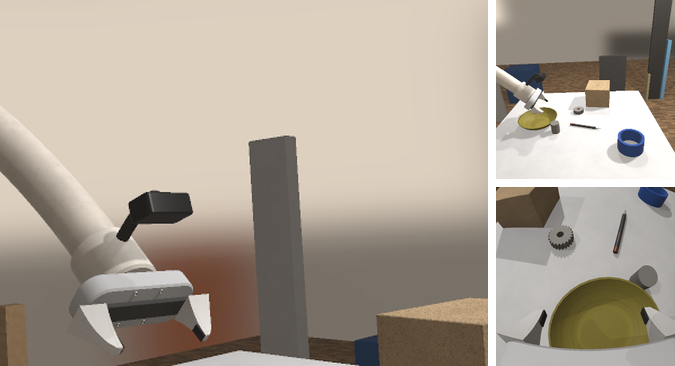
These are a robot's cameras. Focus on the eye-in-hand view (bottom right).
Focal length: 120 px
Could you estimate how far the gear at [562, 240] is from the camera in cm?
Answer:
21.0
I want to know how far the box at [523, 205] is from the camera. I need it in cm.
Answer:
17.8
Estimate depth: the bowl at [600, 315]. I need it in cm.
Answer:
18.4
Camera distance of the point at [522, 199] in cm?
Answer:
16.1
